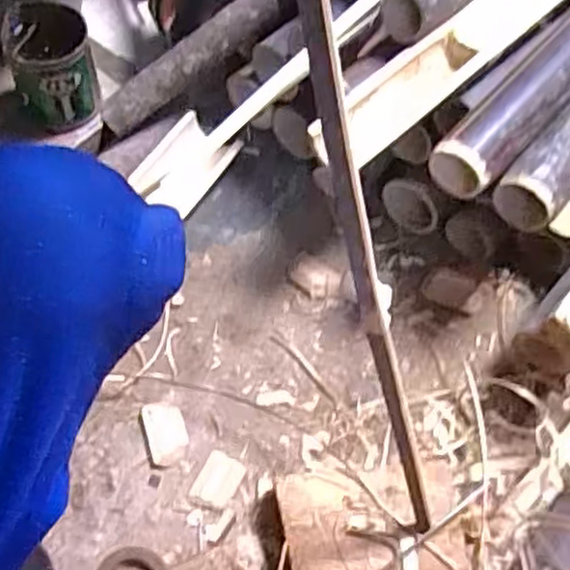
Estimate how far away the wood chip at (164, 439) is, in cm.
76.1
